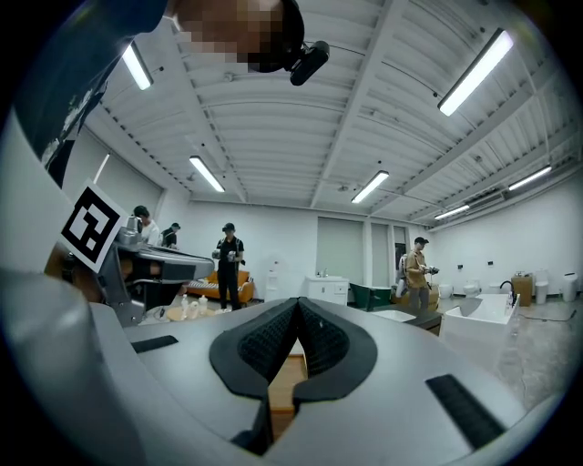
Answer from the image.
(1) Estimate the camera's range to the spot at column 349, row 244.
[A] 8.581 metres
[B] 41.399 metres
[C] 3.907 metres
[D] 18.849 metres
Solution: [C] 3.907 metres
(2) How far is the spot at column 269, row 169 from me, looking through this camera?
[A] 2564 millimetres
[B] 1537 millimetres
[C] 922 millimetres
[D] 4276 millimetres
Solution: [A] 2564 millimetres
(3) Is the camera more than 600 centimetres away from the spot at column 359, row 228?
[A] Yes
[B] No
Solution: [B] No
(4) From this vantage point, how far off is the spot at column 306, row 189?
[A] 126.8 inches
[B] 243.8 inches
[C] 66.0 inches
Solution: [A] 126.8 inches
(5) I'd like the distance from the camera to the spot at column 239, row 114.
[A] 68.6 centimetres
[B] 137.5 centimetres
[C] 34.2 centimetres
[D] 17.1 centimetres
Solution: [B] 137.5 centimetres
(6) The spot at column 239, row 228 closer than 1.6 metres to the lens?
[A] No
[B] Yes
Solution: [A] No
